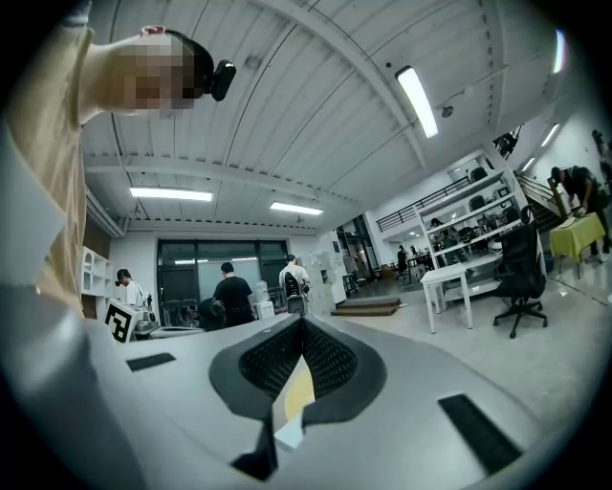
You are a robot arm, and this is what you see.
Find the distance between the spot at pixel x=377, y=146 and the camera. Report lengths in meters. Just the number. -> 2.11
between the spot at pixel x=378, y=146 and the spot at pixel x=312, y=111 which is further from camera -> spot at pixel x=378, y=146
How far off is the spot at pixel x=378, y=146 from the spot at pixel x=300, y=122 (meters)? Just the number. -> 1.45
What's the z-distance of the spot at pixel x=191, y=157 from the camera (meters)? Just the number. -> 1.61
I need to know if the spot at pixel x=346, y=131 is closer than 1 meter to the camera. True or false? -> false
